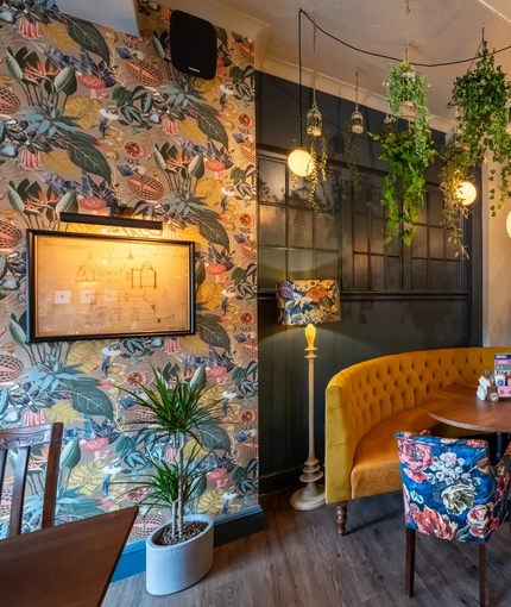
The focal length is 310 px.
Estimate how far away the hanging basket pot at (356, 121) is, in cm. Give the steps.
Edges: (356, 109), (357, 134)
True size ≈ 19.1 cm
Size in the image = √((357 − 356)² + (134 − 109)²) = 25 px
Distance from the camera = focal length × true size / size in the image = 310 × 19.1 / 25 = 236.8 cm
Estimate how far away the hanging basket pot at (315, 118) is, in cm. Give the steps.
Edges: (314, 104), (314, 136)
True size ≈ 23.1 cm
Size in the image = 136 − 104 = 32 px
Distance from the camera = focal length × true size / size in the image = 310 × 23.1 / 32 = 223.8 cm
